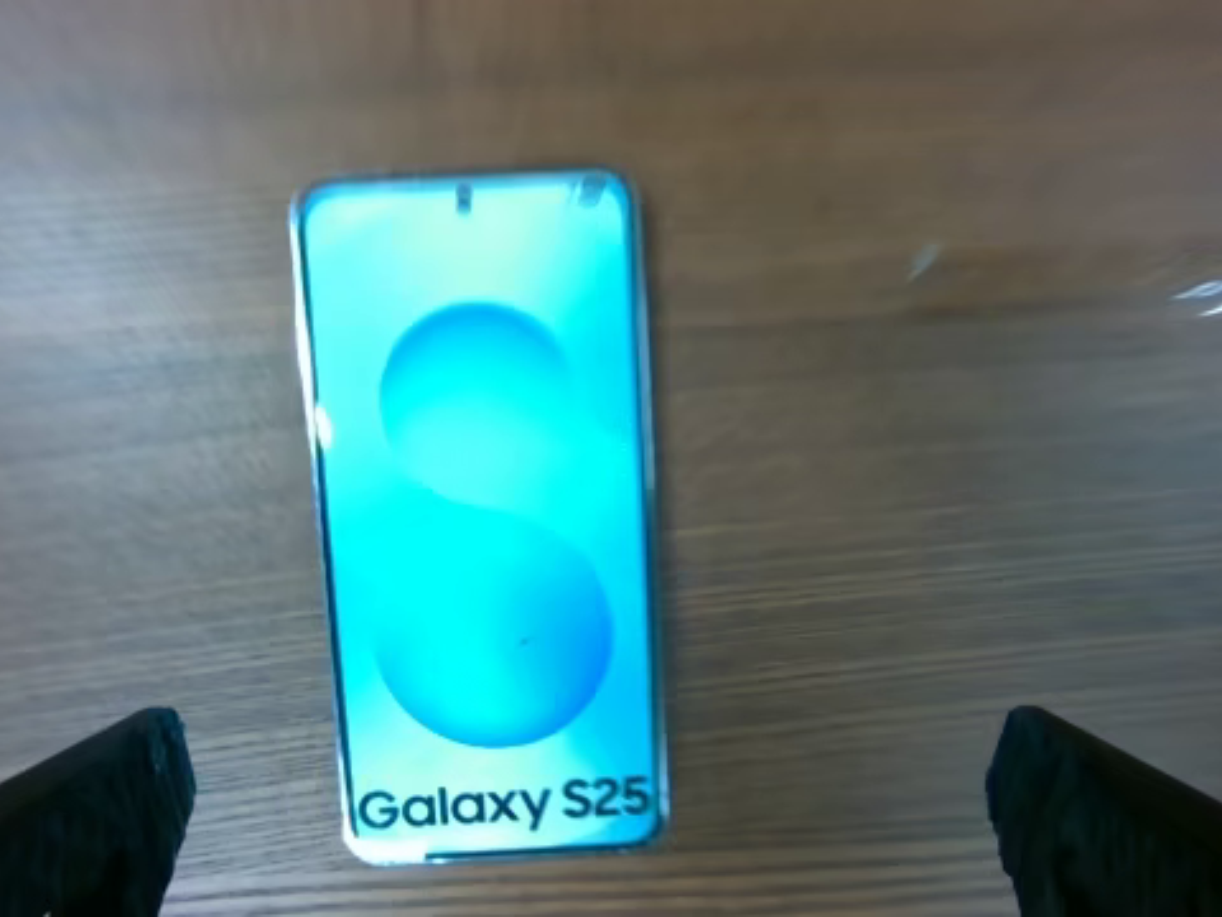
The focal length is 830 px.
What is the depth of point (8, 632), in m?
0.182
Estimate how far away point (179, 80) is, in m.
0.174
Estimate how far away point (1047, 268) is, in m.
0.185
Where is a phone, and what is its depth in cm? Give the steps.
Position in the image: (469, 271)
Edge pixels: (464, 176), (500, 855)
Size in the image = √((500 - 464)² + (855 - 176)²) = 680 px
Real size ≈ 14.7 cm
Depth = focal length · real size / size in the image = 830 · 14.7 / 680 = 17.9 cm
